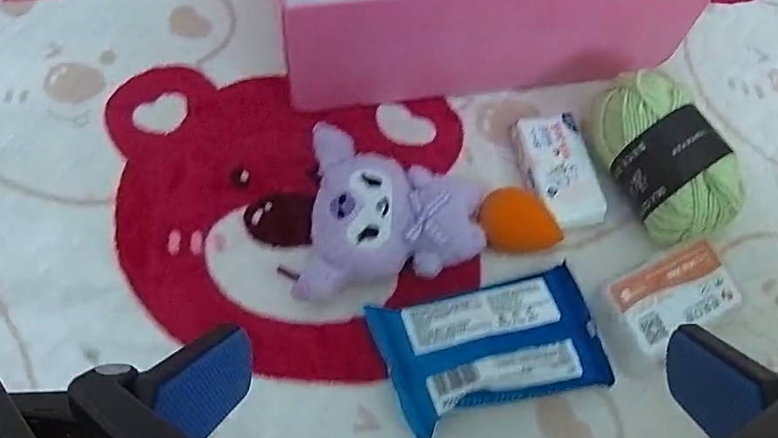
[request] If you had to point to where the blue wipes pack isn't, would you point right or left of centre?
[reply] Left.
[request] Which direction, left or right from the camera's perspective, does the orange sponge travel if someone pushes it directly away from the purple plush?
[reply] Right.
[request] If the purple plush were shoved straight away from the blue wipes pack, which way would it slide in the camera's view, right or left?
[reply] Left.
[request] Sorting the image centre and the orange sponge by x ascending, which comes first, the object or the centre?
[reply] The centre.
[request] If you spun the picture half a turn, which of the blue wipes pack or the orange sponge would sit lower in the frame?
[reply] The orange sponge.
